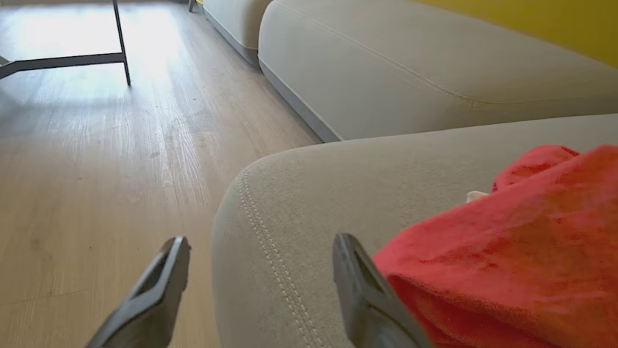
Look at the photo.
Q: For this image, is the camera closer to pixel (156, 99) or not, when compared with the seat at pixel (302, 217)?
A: no
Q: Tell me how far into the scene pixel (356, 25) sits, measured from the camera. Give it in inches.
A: 37.4 inches
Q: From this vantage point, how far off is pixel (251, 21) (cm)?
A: 151.6 centimeters
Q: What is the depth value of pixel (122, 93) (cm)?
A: 130.2 centimeters
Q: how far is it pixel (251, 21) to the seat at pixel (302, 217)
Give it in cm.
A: 141.5 centimeters
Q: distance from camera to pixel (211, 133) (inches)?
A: 43.9 inches
